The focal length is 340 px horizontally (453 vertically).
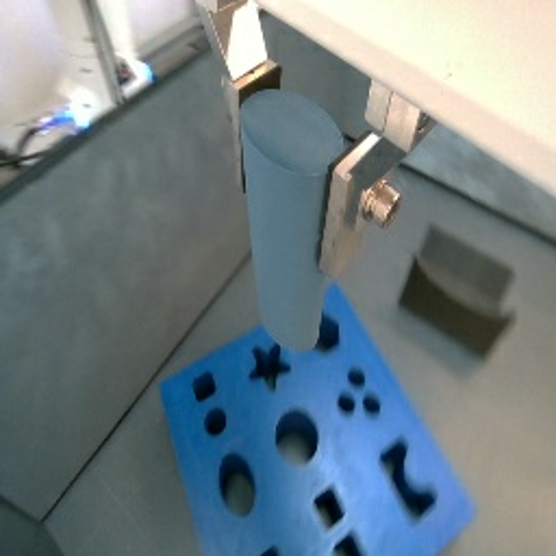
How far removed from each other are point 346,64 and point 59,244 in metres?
0.56

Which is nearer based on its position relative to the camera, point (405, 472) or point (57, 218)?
point (405, 472)

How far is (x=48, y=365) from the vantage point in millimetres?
352

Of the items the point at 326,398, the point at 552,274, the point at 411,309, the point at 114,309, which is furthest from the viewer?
the point at 552,274

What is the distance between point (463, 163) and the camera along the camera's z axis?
57.5 cm

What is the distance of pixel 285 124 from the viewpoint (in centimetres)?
12.5

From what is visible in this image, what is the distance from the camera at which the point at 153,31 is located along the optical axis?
3.017 feet

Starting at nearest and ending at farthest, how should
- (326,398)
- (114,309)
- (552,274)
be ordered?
(326,398), (114,309), (552,274)

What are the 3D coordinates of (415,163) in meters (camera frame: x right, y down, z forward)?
(0.259, -0.157, 0.607)

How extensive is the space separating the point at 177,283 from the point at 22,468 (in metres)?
0.21

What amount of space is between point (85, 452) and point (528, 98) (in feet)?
1.41

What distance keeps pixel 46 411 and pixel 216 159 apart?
1.015ft

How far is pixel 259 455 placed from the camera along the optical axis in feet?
1.08

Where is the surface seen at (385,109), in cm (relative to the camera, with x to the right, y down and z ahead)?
(3.4, -3.8, 10.1)

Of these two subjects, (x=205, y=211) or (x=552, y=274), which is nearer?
(x=205, y=211)

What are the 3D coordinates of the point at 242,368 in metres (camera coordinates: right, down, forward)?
(-0.032, 0.072, 0.374)

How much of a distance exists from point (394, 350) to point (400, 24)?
407mm

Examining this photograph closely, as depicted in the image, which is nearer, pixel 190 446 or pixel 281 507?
pixel 281 507

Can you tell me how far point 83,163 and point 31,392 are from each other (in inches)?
7.53

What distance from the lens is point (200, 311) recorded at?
46.2 centimetres

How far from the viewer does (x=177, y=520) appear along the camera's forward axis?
1.136 feet

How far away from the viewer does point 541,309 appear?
47.1 centimetres

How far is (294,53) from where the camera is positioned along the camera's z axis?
58.6cm
